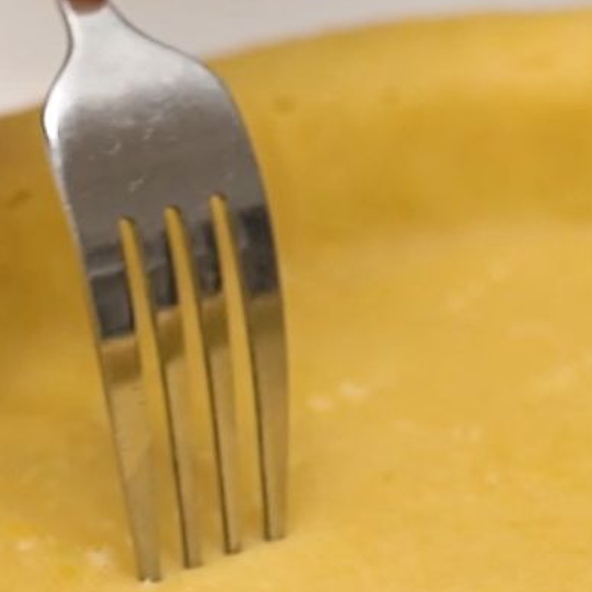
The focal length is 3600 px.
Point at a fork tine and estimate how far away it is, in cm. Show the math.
Position in the image: (264, 347)
Endpoints: (247, 202), (279, 537)
Size in pixels = sqrt((279 - 247)**2 + (537 - 202)**2) = 337 px
Actual size ~ 4.0 cm
Depth = focal length * actual size / size in pixels = 3600 * 4.0 / 337 = 42.7 cm
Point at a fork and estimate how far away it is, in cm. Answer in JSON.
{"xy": [157, 235], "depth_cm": 41.5}
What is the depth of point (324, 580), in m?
0.422
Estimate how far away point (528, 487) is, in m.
0.442
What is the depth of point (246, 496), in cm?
43.8
